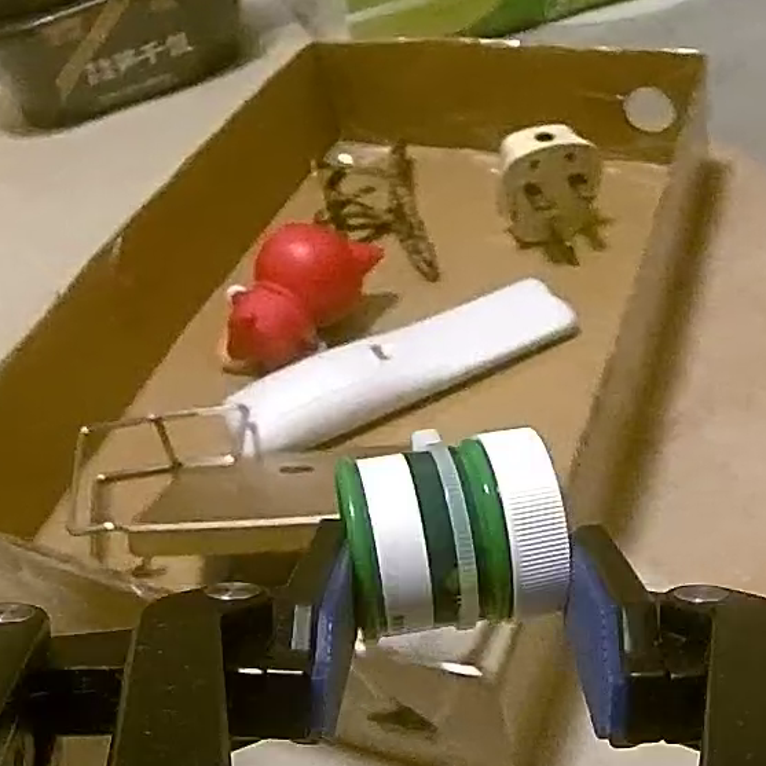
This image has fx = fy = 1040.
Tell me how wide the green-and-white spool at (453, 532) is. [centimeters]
I'd put it at 2.9cm.
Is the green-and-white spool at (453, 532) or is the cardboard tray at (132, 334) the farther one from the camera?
The cardboard tray is farther.
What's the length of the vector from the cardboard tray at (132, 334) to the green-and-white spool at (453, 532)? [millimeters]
Close to 317mm.
